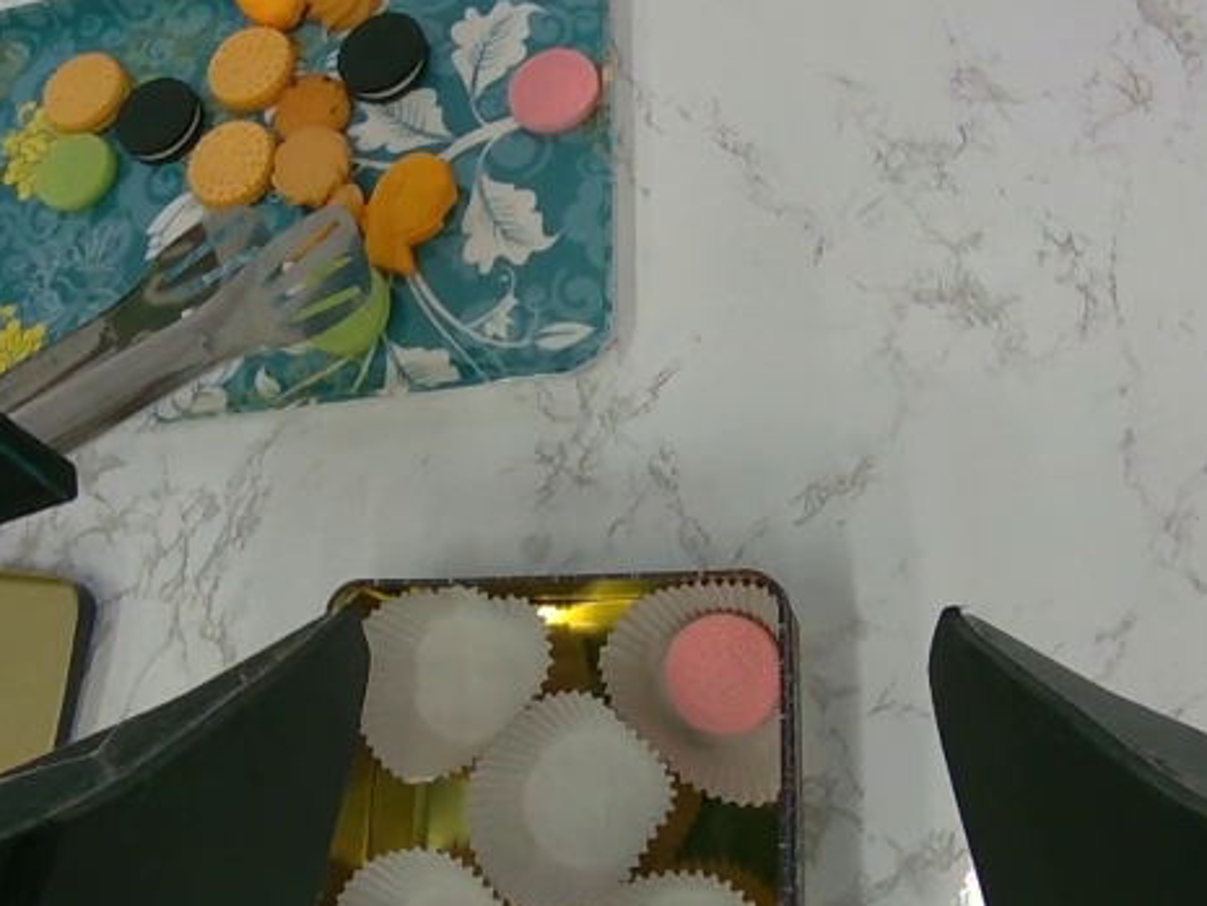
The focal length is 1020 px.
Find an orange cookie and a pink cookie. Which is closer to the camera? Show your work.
Orange cookie: pixel (253, 66), depth: about 51.1 cm
Pink cookie: pixel (720, 658), depth: about 37.6 cm
Depths: 37.6 < 51.1
Closer to the camera: pink cookie
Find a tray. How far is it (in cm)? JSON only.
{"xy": [507, 299], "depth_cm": 45.4}
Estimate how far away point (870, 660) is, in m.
0.381
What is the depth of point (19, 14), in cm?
56.8
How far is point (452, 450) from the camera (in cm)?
44.3
